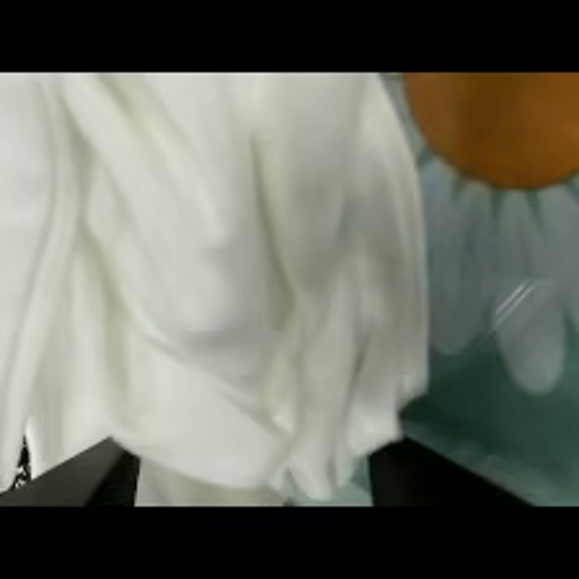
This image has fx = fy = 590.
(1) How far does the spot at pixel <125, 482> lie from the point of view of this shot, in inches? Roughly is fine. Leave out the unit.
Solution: 7
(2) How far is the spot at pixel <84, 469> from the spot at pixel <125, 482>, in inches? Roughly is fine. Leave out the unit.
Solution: 1
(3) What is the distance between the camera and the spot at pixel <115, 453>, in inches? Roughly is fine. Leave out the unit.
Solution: 6
